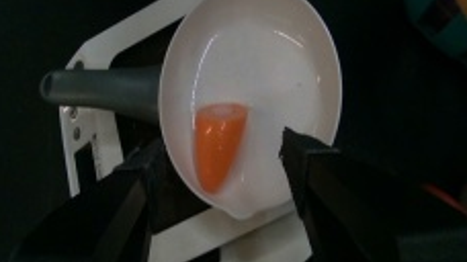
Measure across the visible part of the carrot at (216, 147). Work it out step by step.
Actual span ≈ 2.7 cm
Edges: (195, 147), (238, 147)
Span in the image = 238 - 195 = 43 px
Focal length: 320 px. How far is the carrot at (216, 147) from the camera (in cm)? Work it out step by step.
Depth = focal length × actual span / span in the image = 320 × 2.7 / 43 = 20.1 cm
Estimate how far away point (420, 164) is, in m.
0.216
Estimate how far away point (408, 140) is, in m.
0.220
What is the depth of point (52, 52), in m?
0.305
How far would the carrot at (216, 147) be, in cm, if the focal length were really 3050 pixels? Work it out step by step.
Depth = focal length × actual span / span in the image = 3050 × 2.7 / 43 = 191.5 cm
